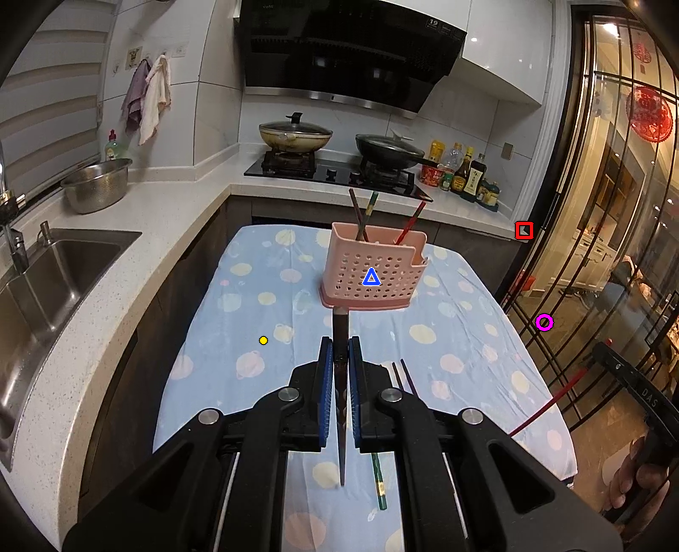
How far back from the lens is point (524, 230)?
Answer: 1.061 m
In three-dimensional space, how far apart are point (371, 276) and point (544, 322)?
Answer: 1.017 m
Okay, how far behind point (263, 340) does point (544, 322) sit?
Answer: 0.523 m
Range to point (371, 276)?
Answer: 0.455 m
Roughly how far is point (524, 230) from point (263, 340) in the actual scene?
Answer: 1.287 m
